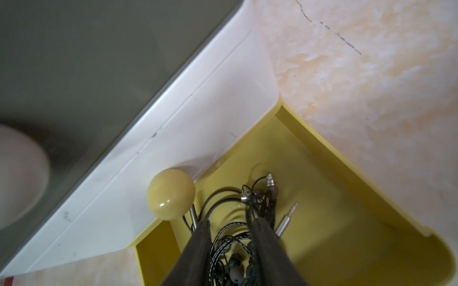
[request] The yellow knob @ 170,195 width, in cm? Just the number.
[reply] 2.8
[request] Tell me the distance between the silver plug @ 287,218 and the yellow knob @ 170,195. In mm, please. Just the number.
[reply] 121
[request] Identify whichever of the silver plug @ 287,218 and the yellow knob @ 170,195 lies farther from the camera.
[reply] silver plug
